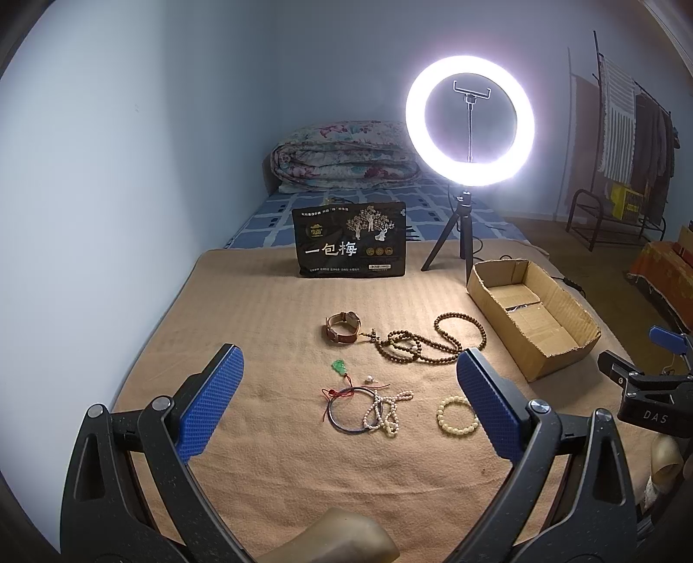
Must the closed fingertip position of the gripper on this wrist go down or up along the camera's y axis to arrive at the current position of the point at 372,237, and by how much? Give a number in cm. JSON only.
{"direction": "up", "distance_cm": 10.9}

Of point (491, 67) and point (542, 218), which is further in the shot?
point (542, 218)

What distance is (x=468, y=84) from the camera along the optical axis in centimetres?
36.2

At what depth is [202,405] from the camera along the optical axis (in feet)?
0.238

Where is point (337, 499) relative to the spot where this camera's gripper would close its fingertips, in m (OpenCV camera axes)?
(-0.011, 0.214, 0.085)

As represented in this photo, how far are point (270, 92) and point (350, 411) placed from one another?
4.879 feet

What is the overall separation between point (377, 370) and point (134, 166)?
0.586 metres

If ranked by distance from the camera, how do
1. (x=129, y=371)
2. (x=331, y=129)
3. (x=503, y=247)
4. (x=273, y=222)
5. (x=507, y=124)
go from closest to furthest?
(x=129, y=371), (x=507, y=124), (x=503, y=247), (x=273, y=222), (x=331, y=129)

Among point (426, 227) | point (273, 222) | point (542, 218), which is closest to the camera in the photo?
point (426, 227)

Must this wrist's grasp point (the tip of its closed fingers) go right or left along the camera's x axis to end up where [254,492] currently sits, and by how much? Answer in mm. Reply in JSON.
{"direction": "left", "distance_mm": 107}

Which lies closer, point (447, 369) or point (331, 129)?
point (447, 369)

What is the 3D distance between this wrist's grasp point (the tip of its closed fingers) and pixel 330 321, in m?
0.322

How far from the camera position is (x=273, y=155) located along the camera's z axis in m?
1.104

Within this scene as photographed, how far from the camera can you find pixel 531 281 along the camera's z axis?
492 mm

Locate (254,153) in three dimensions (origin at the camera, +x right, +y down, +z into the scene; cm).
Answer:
(-40.0, -51.6, 101.9)

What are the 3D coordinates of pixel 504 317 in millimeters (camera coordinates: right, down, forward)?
(252, 72, 371)

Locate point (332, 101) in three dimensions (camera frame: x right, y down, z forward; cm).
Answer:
(-8.8, -104.1, 138.1)

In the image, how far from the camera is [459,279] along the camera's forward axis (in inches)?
22.08

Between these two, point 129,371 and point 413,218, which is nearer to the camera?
point 129,371

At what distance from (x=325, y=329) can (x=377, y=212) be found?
25.6 centimetres

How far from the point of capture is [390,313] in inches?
18.85

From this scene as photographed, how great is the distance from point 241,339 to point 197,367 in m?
0.094

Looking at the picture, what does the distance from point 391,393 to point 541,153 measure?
2166 mm

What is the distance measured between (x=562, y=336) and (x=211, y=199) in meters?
0.939

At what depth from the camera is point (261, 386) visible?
0.350m

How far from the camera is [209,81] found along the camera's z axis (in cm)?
58.0

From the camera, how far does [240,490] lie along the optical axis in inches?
8.48
